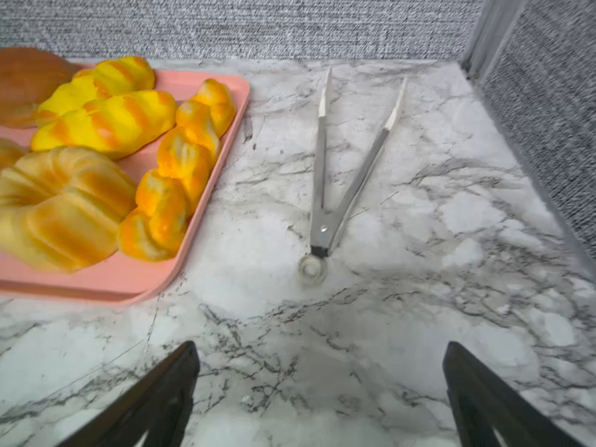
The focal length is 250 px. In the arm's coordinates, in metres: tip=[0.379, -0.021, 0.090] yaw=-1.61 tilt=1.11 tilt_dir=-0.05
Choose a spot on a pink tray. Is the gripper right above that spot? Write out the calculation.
Pink tray: pixel (92, 287)
Where the gripper would land: (317, 380)
Error right in the picture ≈ -0.163 m
Error up in the picture ≈ 0.054 m
Picture right, in the arm's axes = (cos(yaw), sin(yaw)) = (cos(-1.61), sin(-1.61)) = (-0.039, -0.999)
Picture up, in the arm's axes = (-sin(yaw), cos(yaw)) = (0.999, -0.039)
Move = error right × picture right + error up × picture up = -0.163 × (-0.039, -0.999) + 0.054 × (0.999, -0.039) = (0.060, 0.161) m
New position = tip + move = (0.379, -0.021) + (0.060, 0.161) = (0.439, 0.140) m
Length of the move = √(0.060² + 0.161²) = 0.172 m
Lined up (within 0.02 m)? 0.172 ≥ 0.02, so no
